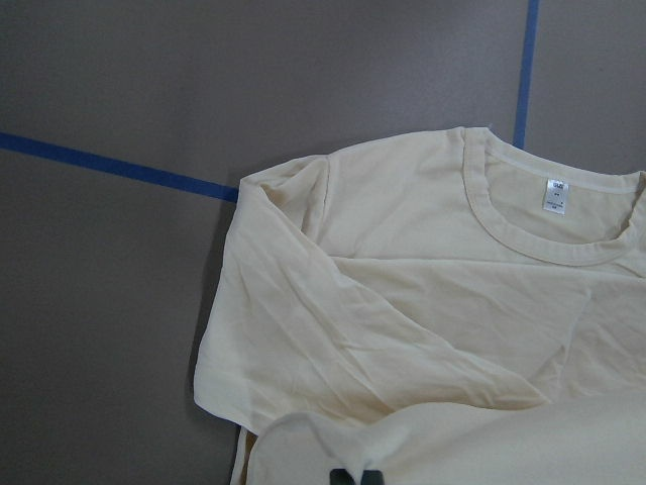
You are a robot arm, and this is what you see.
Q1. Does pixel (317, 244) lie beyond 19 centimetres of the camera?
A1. Yes

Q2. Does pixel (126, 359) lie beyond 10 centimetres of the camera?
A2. Yes

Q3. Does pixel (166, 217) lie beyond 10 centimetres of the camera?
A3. Yes

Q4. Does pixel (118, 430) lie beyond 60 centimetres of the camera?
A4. No

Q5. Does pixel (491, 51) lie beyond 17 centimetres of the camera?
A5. Yes

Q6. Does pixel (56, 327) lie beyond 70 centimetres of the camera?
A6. No

